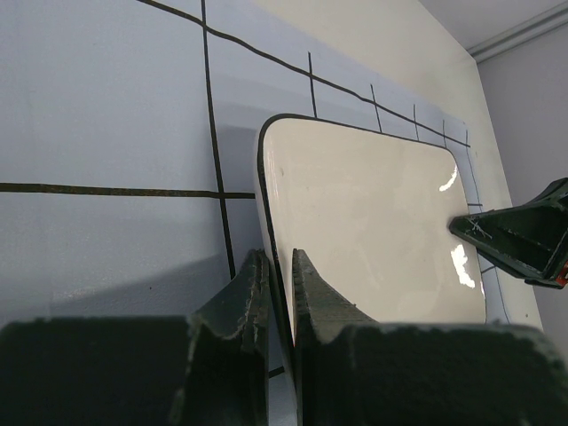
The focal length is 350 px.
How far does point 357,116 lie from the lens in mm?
259

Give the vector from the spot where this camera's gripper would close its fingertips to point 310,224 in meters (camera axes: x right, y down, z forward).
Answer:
(0.013, -0.014, 0.024)

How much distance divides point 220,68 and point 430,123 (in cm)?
28.2

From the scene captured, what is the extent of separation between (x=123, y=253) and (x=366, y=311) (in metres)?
0.137

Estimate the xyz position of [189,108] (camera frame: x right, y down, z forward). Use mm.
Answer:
(-42, -47, 152)

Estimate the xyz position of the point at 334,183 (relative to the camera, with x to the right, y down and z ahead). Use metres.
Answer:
(0.028, -0.018, 0.193)

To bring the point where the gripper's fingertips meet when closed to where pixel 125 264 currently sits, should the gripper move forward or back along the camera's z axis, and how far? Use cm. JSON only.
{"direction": "back", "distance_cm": 2.9}

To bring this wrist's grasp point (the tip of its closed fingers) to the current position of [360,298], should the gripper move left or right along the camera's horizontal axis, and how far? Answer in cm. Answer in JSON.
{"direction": "right", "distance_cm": 4.3}

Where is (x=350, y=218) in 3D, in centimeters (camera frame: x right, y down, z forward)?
(3.8, 0.1, 20.0)

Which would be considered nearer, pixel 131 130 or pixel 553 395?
pixel 553 395

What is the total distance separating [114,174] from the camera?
123mm

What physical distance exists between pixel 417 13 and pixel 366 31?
18.1cm

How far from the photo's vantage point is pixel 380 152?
0.767 feet

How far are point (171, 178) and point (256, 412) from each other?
0.306ft

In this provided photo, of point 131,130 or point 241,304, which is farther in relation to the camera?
point 131,130

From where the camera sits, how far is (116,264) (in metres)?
0.118

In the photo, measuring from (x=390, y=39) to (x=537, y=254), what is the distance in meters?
0.238

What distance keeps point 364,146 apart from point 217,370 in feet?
0.628

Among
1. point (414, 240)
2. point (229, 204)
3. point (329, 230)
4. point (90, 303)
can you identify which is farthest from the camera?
point (414, 240)

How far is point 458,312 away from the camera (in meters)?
0.279

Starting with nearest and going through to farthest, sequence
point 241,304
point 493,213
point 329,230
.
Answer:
point 241,304 → point 329,230 → point 493,213

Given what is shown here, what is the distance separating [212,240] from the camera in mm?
147

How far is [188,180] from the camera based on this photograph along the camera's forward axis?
0.145 meters

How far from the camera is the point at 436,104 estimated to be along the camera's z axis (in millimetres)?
407

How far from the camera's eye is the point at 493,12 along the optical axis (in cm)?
55.7

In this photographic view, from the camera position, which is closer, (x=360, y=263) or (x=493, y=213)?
(x=360, y=263)

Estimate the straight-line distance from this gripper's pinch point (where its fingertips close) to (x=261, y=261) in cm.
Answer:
2.4
